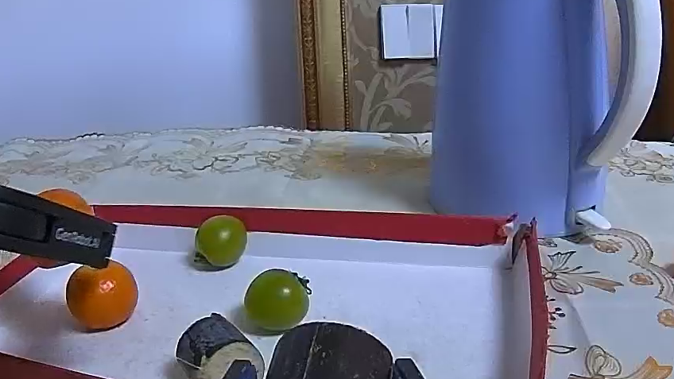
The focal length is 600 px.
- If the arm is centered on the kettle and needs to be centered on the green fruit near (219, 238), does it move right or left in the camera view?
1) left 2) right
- 1) left
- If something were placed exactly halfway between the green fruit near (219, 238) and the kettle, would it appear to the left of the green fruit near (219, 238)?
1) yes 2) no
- 2) no
